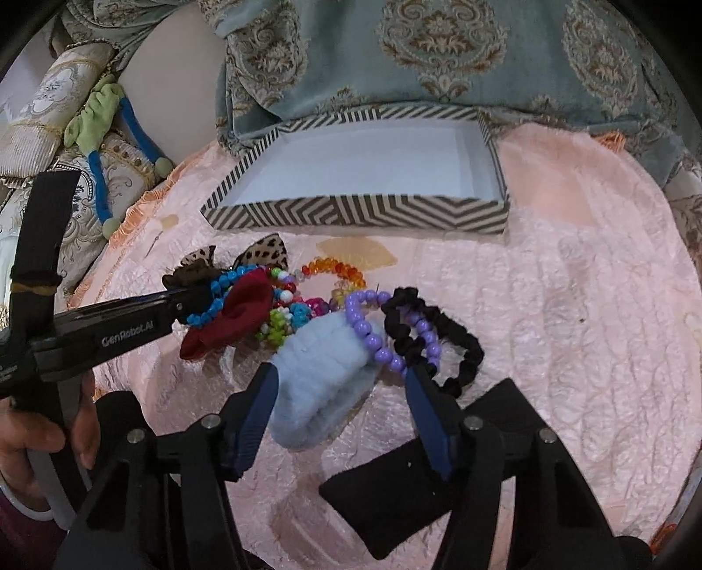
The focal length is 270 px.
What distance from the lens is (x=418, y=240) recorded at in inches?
8.43

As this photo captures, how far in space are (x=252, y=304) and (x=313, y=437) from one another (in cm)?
9.8

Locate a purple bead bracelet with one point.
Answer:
(372, 337)

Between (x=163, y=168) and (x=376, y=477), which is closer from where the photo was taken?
(x=376, y=477)

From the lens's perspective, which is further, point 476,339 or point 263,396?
point 476,339

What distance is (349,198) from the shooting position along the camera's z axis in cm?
21.3

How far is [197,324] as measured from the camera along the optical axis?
7.40 inches

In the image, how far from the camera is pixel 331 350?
14.0cm

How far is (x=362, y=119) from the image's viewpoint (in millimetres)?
342

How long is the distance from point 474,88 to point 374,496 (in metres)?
0.48

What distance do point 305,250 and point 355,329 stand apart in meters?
0.12

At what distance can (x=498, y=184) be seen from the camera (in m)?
0.20

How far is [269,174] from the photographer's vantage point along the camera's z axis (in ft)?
1.15

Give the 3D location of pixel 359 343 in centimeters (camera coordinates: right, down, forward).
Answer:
(1.1, 2.3, 14.2)

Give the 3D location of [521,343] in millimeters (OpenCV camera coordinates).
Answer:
(115, 28, 141)

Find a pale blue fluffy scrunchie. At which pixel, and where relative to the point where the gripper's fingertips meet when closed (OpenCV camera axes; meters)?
(320, 373), offset (-0.010, 0.001, 0.003)

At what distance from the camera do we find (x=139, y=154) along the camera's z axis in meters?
0.60

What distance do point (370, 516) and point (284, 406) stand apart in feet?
0.23

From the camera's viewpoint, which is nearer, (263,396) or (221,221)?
(263,396)
